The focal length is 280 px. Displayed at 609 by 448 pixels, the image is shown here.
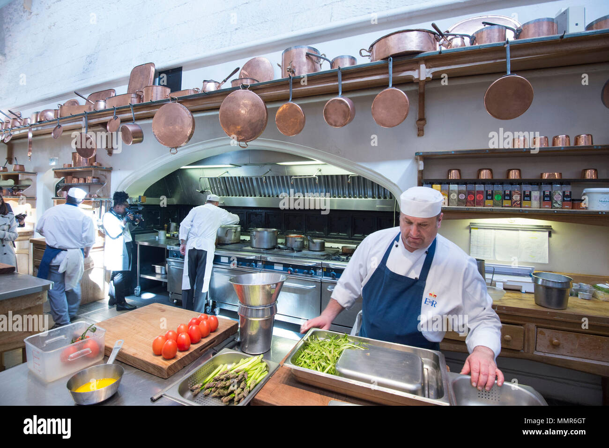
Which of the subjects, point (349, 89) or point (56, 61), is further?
point (56, 61)

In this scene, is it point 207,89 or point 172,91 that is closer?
point 207,89

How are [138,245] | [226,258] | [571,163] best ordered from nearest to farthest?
[571,163] < [226,258] < [138,245]

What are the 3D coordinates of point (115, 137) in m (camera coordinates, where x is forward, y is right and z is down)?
(5.41, -3.61, -1.65)

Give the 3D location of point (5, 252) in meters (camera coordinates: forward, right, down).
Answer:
(4.70, -4.97, 0.47)

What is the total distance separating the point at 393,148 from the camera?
3395mm

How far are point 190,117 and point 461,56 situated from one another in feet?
9.15

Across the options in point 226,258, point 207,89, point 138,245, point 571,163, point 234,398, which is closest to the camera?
point 234,398

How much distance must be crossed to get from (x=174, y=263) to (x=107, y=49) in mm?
4796

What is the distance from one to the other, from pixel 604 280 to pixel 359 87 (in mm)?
3237

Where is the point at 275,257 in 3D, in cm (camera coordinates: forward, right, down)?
(452, -47, 53)

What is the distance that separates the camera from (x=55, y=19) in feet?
22.7

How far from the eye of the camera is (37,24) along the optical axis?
286 inches

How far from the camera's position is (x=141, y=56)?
18.0 ft

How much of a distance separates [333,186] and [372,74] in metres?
2.56

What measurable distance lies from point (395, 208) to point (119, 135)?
5.33 meters

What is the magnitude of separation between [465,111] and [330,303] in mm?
2641

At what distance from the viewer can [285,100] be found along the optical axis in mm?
3889

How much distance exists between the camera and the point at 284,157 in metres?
5.28

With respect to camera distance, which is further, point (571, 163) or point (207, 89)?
point (207, 89)

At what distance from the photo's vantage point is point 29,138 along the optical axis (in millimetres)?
4773

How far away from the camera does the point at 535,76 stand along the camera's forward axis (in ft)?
9.41

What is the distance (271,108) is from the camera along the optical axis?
4.09 metres
